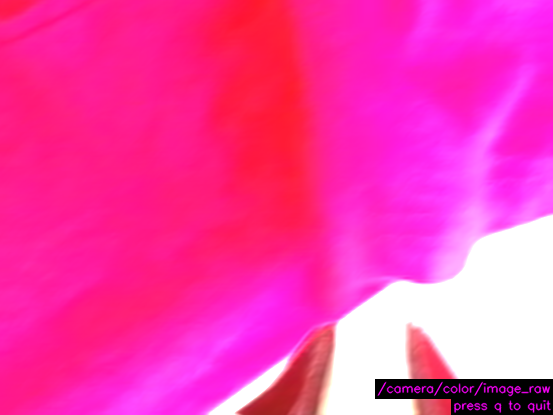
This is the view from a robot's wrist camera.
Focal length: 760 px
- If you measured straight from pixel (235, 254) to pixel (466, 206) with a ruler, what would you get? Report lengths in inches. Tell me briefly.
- Close to 2.0 inches.
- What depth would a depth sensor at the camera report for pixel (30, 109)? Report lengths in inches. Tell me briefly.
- The camera is 5.3 inches from pixel (30, 109).
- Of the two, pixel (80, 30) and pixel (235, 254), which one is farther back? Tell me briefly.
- I think pixel (235, 254).
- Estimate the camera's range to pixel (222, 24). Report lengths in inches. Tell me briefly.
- I'd say 5.7 inches.
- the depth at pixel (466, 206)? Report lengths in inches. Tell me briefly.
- Somewhere near 6.4 inches.
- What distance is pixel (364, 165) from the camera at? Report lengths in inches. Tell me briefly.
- Roughly 5.9 inches from the viewpoint.
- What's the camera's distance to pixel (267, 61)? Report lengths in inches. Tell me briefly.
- Depth: 6.0 inches.
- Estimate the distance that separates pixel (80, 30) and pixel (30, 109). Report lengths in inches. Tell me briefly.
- roughly 0.6 inches
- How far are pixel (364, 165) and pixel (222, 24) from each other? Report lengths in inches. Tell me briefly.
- 1.5 inches
